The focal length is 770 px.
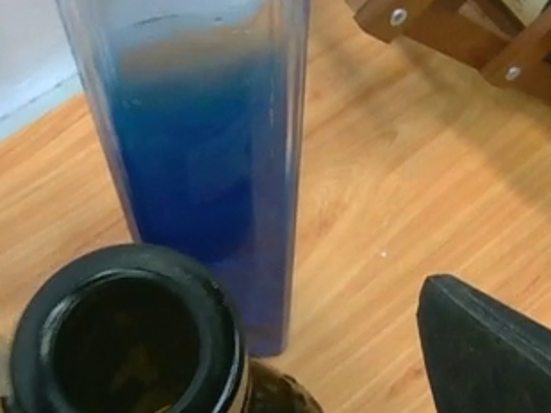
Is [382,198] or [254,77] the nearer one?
[254,77]

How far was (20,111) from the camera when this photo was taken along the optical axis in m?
0.48

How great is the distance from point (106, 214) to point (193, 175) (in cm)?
21.3

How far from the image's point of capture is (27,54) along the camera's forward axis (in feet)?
1.53

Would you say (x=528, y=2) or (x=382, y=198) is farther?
(x=382, y=198)

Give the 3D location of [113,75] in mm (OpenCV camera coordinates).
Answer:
(-41, -33, 191)

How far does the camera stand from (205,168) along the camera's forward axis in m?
0.23

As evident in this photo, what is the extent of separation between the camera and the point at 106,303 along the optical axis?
3.85 inches

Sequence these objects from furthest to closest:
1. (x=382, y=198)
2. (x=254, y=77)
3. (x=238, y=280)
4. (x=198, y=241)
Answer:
(x=382, y=198) → (x=238, y=280) → (x=198, y=241) → (x=254, y=77)

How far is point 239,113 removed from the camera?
213mm

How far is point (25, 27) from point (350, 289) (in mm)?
246

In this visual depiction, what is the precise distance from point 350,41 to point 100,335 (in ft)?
1.40

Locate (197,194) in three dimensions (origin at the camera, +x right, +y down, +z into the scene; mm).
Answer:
(-26, -4, 245)

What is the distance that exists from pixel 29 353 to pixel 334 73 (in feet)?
1.35

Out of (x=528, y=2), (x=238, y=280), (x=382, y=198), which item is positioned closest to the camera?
(x=238, y=280)

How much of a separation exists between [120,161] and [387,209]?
9.42 inches

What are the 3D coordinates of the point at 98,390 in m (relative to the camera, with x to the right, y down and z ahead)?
(-0.023, 0.023, 0.097)

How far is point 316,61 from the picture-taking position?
19.38 inches

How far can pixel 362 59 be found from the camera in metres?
0.49

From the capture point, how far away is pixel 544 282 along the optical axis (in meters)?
0.42

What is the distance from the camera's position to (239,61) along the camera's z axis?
0.636 feet

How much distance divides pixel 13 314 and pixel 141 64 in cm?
25.7

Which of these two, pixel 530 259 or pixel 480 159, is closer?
pixel 530 259
